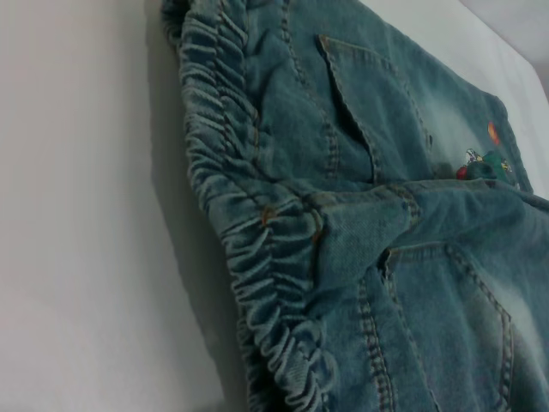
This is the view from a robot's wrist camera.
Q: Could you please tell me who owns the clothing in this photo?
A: I'm sorry, but the photo can't show who owns it.
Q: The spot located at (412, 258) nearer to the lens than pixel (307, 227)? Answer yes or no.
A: No
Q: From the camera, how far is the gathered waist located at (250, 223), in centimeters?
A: 19.5 cm
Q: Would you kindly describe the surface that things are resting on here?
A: It is a plain, smooth, whitish surface.
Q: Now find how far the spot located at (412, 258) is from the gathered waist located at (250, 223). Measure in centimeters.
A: 15.4 cm
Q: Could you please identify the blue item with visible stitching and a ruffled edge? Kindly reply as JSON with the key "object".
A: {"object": "denim garment with a gathered elastic waistband"}
